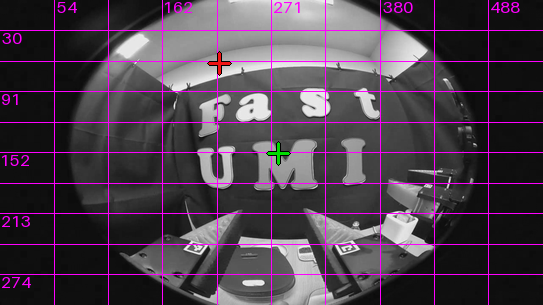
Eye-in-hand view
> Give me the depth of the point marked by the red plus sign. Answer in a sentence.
The point marked by the red plus sign lies at roughly 1023 millimetres from the camera.
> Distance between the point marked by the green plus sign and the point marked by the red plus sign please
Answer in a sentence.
Going straight from the point marked by the green plus sign to the point marked by the red plus sign covers 1231 millimetres.
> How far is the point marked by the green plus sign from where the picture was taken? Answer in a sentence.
The point marked by the green plus sign is at a depth of 754 millimetres.
